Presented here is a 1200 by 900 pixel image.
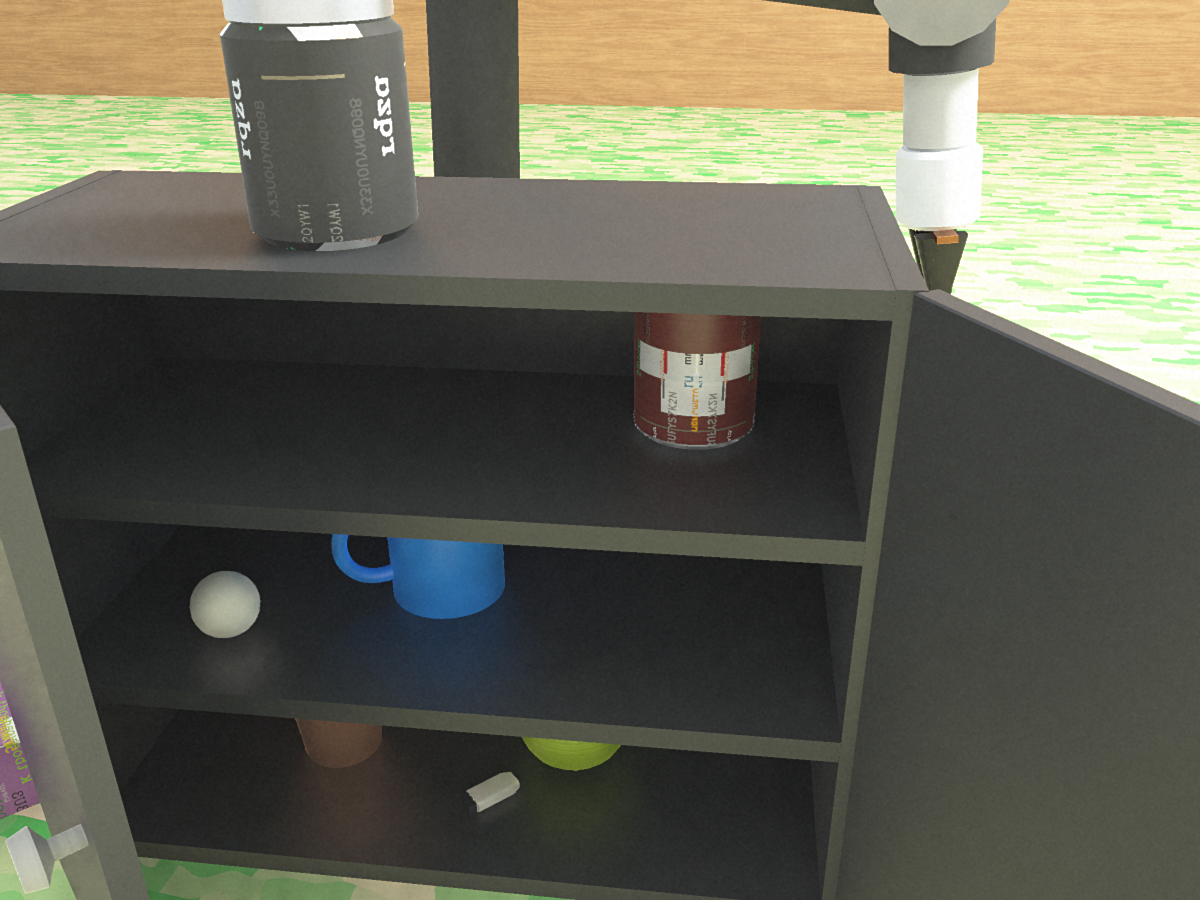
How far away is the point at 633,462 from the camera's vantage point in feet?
2.03

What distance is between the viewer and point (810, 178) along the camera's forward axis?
248.0 cm

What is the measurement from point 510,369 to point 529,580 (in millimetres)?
148

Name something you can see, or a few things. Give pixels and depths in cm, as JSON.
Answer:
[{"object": "plug", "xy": [489, 792], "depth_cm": 73.5}, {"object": "jar", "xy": [321, 121], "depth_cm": 50.9}]

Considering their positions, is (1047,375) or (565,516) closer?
(1047,375)

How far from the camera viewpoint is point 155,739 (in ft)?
2.61

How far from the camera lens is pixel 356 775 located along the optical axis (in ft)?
2.51

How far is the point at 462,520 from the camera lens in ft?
1.85

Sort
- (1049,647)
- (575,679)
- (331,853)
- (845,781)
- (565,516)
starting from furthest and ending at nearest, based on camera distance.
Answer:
(331,853) > (575,679) > (845,781) > (565,516) > (1049,647)

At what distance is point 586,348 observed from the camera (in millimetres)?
728

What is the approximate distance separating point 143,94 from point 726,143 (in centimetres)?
210.1

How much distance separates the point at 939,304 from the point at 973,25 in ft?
1.28

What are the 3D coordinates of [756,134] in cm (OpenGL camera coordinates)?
(43.3, 87.4, -296.2)

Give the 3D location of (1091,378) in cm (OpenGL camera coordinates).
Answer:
(18.1, 2.6, -39.4)

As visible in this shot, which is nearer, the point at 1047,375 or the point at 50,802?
the point at 1047,375

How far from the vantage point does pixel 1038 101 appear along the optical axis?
3195 mm

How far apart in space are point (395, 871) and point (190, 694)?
6.95 inches

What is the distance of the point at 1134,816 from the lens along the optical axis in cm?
41.5
